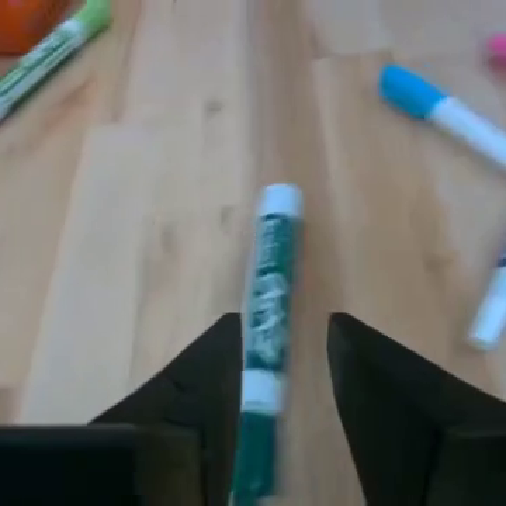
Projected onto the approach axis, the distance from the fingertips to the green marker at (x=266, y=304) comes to 2.0 inches.
